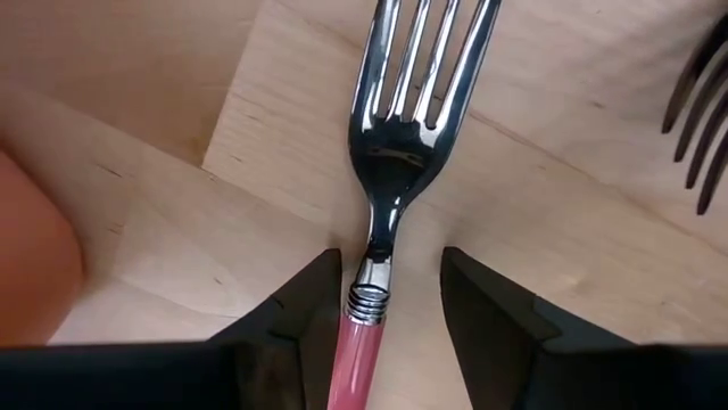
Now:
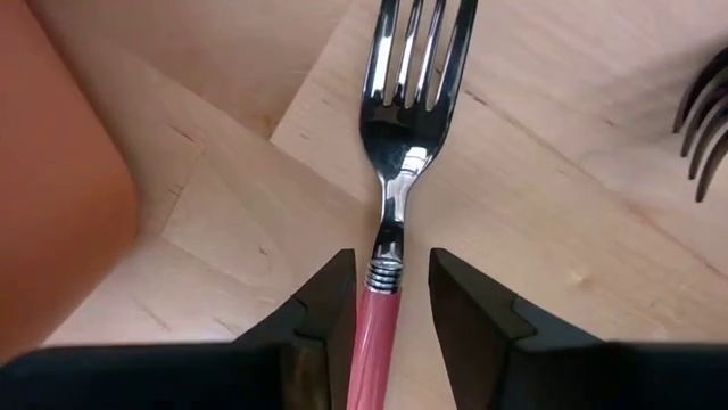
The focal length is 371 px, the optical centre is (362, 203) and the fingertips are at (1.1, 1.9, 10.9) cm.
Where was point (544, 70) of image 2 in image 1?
[508, 50]
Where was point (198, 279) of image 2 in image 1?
[160, 313]
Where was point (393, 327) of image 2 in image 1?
[373, 360]
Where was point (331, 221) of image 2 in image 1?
[285, 246]
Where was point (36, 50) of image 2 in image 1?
out of view
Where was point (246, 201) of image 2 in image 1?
[190, 232]
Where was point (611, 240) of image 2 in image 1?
[609, 239]
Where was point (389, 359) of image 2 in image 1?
[368, 391]
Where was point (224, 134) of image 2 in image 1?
[151, 166]
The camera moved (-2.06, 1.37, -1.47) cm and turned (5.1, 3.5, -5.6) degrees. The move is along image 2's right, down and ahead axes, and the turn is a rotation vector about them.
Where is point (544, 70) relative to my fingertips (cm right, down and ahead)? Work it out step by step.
Match in image 1: (508, 50)
Lens distortion: small
Without the rotation = (508, 50) rotated by (-5.1, -3.5, 5.6) degrees = (490, 103)
Disparity in x = 490 - 544 = -54 px
Pixels from centre = 490 - 362 = 128 px
Depth = (focal length * move right - pixels from centre * move ahead) / disparity = (371 * (-2.06) - 128 * (-1.47)) / (-54) = (-764.26 - (-188.16)) / (-54) = -576.1 / (-54) = 10.7 cm
Right of the camera = (x - centre x) * depth / focal length = (544 - 362) * 10.7 / 371 = 5.2 cm
Down from the camera = (y - centre y) * depth / focal length = (70 - 203) * 10.7 / 371 = -3.8 cm
From the fingertips = (right, down, depth) - fingertips = (5.2, -3.8, 10.7) - (1.1, 1.9, 10.9) = (4.1, -5.7, -0.2) cm
Would the fingertips close on that exact spot? no
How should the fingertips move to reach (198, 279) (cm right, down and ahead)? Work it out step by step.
Match in image 1: (160, 313)
Lens distortion: small
Without the rotation = (160, 313) rotated by (-5.1, -3.5, 5.6) degrees = (111, 332)
Disparity in x = 111 - 198 = -87 px
Pixels from centre = 111 - 362 = -251 px
Depth = (focal length * move right - pixels from centre * move ahead) / disparity = (371 * (-2.06) - (-251) * (-1.47)) / (-87) = (-764.26 - 368.97) / (-87) = -1133.23 / (-87) = 13.0 cm
Right of the camera = (x - centre x) * depth / focal length = (198 - 362) * 13.0 / 371 = -5.7 cm
Down from the camera = (y - centre y) * depth / focal length = (279 - 203) * 13.0 / 371 = 2.7 cm
From the fingertips = (right, down, depth) - fingertips = (-5.7, 2.7, 13.0) - (1.1, 1.9, 10.9) = (-6.8, 0.8, 2.1) cm
Would the fingertips close on that exact spot? no
